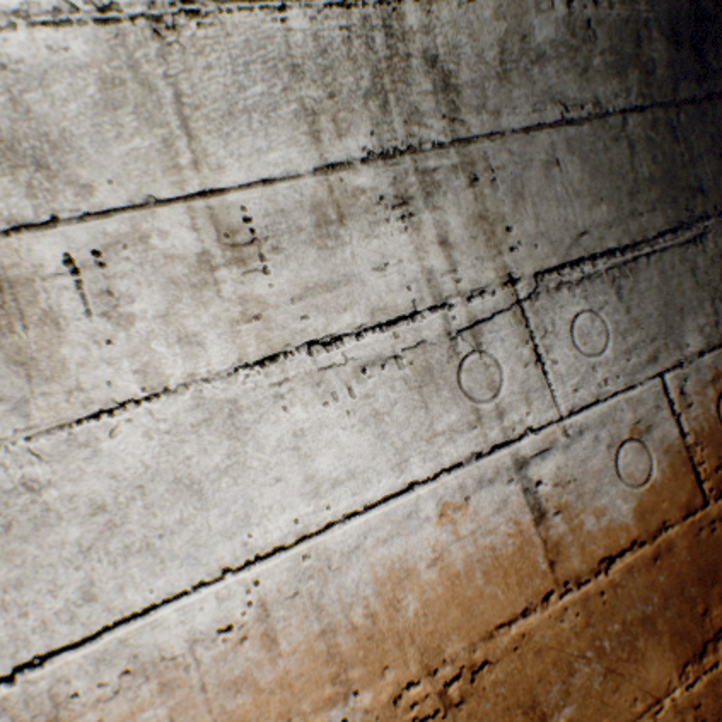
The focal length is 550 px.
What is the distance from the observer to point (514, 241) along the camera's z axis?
1260 mm

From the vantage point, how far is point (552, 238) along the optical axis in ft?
4.25

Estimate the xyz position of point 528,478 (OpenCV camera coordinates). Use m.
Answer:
(0.37, 0.25, 1.20)

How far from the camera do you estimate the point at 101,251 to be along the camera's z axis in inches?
37.7

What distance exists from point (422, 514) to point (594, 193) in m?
0.90

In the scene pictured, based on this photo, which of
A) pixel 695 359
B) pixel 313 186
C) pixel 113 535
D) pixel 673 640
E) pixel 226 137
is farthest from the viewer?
pixel 695 359

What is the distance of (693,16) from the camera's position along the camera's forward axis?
1472 mm

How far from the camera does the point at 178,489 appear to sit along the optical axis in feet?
3.18

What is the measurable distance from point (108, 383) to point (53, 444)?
0.42 feet

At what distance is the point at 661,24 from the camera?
143 cm

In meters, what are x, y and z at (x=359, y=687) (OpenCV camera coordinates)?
(0.00, 0.60, 1.03)

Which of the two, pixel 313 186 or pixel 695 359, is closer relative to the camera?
pixel 313 186

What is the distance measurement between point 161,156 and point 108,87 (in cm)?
14

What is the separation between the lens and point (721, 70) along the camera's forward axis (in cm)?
153

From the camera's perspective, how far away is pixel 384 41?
1129mm

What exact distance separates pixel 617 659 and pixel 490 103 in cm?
129

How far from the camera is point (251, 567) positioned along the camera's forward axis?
3.26 ft

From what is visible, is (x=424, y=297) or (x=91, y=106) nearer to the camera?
(x=91, y=106)

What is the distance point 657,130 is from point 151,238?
134cm

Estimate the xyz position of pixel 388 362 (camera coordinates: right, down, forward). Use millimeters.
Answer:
(57, 1, 1123)

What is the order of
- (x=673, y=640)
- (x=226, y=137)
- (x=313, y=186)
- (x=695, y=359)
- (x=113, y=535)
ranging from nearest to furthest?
(x=113, y=535) < (x=226, y=137) < (x=313, y=186) < (x=673, y=640) < (x=695, y=359)

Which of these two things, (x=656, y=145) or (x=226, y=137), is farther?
(x=656, y=145)
